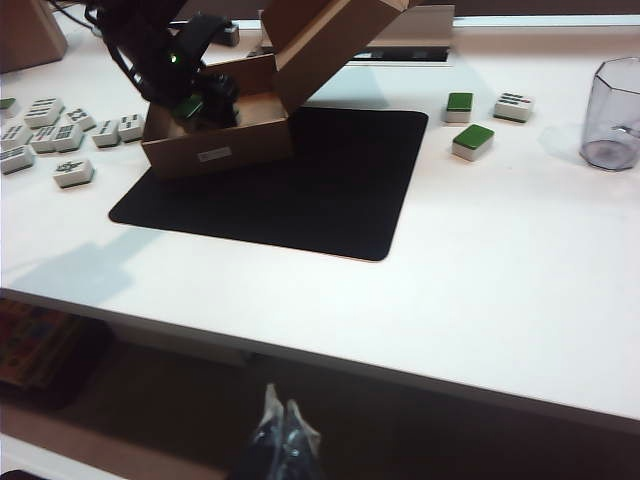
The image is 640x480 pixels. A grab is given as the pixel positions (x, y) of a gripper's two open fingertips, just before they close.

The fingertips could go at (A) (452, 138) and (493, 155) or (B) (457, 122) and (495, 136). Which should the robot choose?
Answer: A

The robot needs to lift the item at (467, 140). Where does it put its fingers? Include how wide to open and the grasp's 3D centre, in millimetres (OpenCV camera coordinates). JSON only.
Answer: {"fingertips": [[443, 155], [504, 143]], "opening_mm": 79, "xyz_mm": [188, -114, 579]}

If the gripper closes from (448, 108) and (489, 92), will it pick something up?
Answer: No

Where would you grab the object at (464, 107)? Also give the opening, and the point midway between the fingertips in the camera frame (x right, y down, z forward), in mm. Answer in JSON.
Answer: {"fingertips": [[439, 109], [478, 111]], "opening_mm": 53, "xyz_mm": [188, -180, 643]}

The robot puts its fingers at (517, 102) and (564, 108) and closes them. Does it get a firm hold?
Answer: No

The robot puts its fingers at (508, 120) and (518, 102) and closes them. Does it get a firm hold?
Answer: Yes

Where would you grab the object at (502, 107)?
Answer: [[490, 108], [536, 114]]

